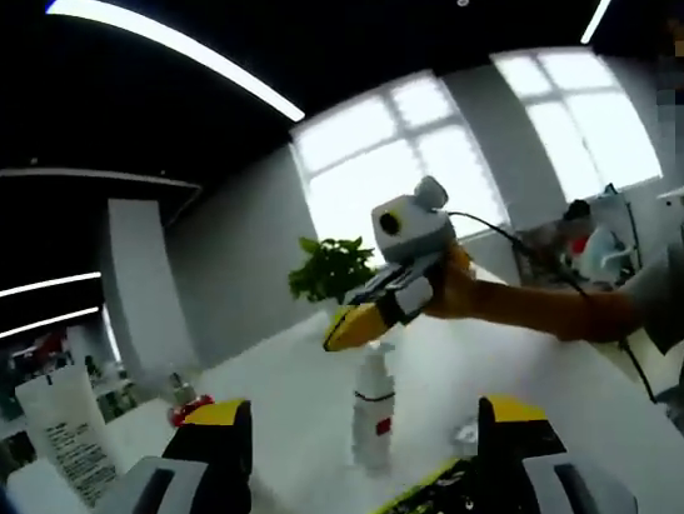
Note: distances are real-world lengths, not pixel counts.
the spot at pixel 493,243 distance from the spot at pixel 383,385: 2.24m
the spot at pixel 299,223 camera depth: 2.65m
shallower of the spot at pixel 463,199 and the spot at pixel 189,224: the spot at pixel 463,199
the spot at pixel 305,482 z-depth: 0.19m
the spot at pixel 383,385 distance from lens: 0.19m
